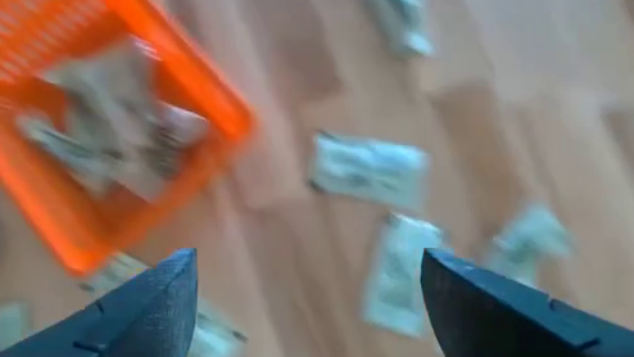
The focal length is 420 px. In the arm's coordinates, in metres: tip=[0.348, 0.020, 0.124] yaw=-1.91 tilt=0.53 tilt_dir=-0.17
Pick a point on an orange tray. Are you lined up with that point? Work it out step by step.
Orange tray: pixel (57, 7)
Where the gripper would land: (317, 262)
Offset right in the picture ≈ -0.149 m
Offset up in the picture ≈ 0.146 m
Picture right, in the arm's axes = (cos(yaw), sin(yaw)) = (cos(-1.91), sin(-1.91)) = (-0.333, -0.943)
Picture up, in the arm's axes = (-sin(yaw), cos(yaw)) = (0.943, -0.333)
Move = offset right × picture right + offset up × picture up = -0.149 × (-0.333, -0.943) + 0.146 × (0.943, -0.333) = (0.187, 0.092) m
Target = tip + move = (0.348, 0.020) + (0.187, 0.092) = (0.535, 0.112) m
Distance to move = √(0.187² + 0.092²) = 0.208 m
Lined up (within 0.02 m)? 0.208 ≥ 0.02, so no
